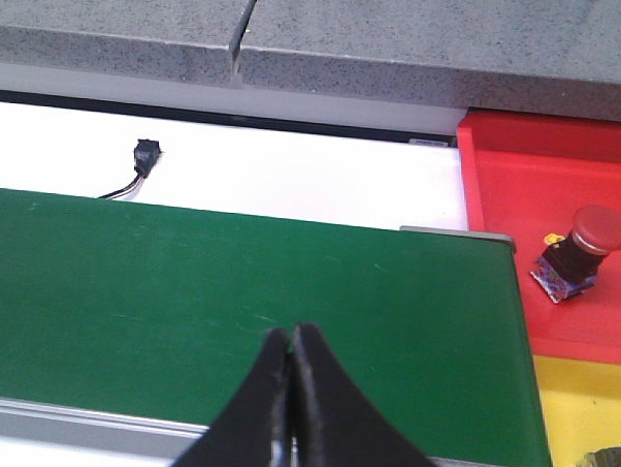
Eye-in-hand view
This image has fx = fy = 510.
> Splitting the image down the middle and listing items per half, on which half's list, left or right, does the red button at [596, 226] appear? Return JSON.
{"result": "right"}
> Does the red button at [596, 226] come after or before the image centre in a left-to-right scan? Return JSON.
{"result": "after"}
